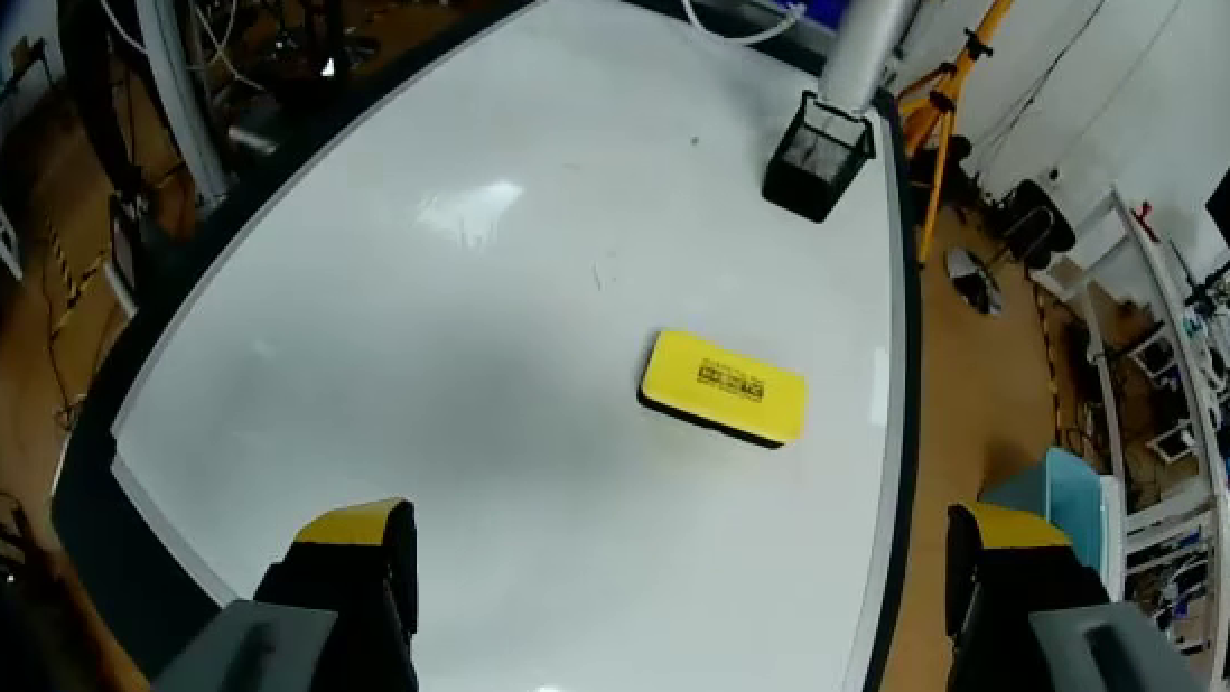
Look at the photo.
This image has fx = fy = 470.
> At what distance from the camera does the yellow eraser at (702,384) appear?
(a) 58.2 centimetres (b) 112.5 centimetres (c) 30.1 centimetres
c
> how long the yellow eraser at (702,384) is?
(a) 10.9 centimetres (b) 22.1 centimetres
a
